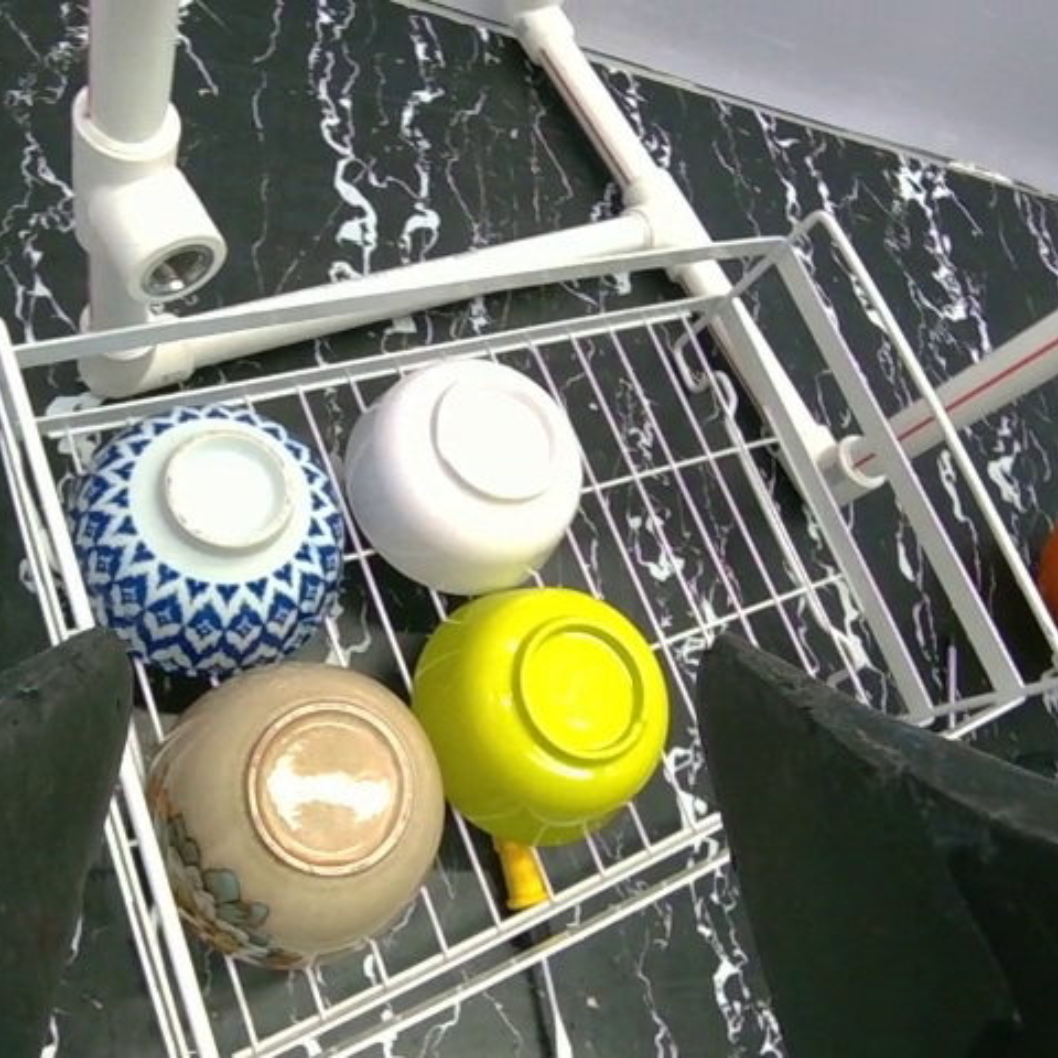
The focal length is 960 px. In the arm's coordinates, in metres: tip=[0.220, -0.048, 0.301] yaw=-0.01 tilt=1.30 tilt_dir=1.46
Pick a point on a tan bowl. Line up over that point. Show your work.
Tan bowl: at (296, 783)
Going straight down, the gripper lands at: (222, 803)
Gap right in the picture ≈ 0.023 m
Gap up in the picture ≈ 0.007 m
Picture right, in the arm's axes = (cos(yaw), sin(yaw)) = (cos(-0.01), sin(-0.01)) = (1.000, -0.010)
Picture up, in the arm's axes = (-sin(yaw), cos(yaw)) = (0.010, 1.000)
Move = gap right * picture right + gap up * picture up = 0.023 * (1.000, -0.010) + 0.007 * (0.010, 1.000) = (0.023, 0.007) m
New position = tip + move = (0.220, -0.048) + (0.023, 0.007) = (0.243, -0.041) m
Length of the move = sqrt(0.023^2 + 0.007^2) = 0.024 m
Lined up to begin with (within 0.02 m)? 0.024 >= 0.02, so no
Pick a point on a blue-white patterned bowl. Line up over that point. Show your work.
Blue-white patterned bowl: at (199, 501)
Going straight down, the gripper lands at: (222, 803)
Gap right in the picture ≈ -0.017 m
Gap up in the picture ≈ 0.107 m
Picture right, in the arm's axes = (cos(yaw), sin(yaw)) = (cos(-0.01), sin(-0.01)) = (1.000, -0.010)
Picture up, in the arm's axes = (-sin(yaw), cos(yaw)) = (0.010, 1.000)
Move = gap right * picture right + gap up * picture up = -0.017 * (1.000, -0.010) + 0.107 * (0.010, 1.000) = (-0.016, 0.107) m
New position = tip + move = (0.220, -0.048) + (-0.016, 0.107) = (0.204, 0.059) m
Length of the move = sqrt((-0.016)^2 + 0.107^2) = 0.108 m
Lined up to begin with (within 0.02 m)? 0.108 >= 0.02, so no
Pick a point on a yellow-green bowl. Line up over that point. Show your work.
Yellow-green bowl: at (536, 688)
Going straight down, the gripper lands at: (222, 803)
Gap right in the picture ≈ 0.119 m
Gap up in the picture ≈ 0.049 m
Picture right, in the arm's axes = (cos(yaw), sin(yaw)) = (cos(-0.01), sin(-0.01)) = (1.000, -0.010)
Picture up, in the arm's axes = (-sin(yaw), cos(yaw)) = (0.010, 1.000)
Move = gap right * picture right + gap up * picture up = 0.119 * (1.000, -0.010) + 0.049 * (0.010, 1.000) = (0.119, 0.048) m
New position = tip + move = (0.220, -0.048) + (0.119, 0.048) = (0.339, 0.000) m
Length of the move = sqrt(0.119^2 + 0.048^2) = 0.128 m
Lined up to begin with (within 0.02 m)? 0.128 >= 0.02, so no
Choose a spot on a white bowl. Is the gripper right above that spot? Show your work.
White bowl: at (459, 446)
Going straight down, the gripper lands at: (222, 803)
Gap right in the picture ≈ 0.086 m
Gap up in the picture ≈ 0.149 m
Picture right, in the arm's axes = (cos(yaw), sin(yaw)) = (cos(-0.01), sin(-0.01)) = (1.000, -0.010)
Picture up, in the arm's axes = (-sin(yaw), cos(yaw)) = (0.010, 1.000)
Move = gap right * picture right + gap up * picture up = 0.086 * (1.000, -0.010) + 0.149 * (0.010, 1.000) = (0.087, 0.148) m
New position = tip + move = (0.220, -0.048) + (0.087, 0.148) = (0.307, 0.100) m
Length of the move = sqrt(0.087^2 + 0.148^2) = 0.172 m
Lined up (within 0.02 m)? 0.172 >= 0.02, so no
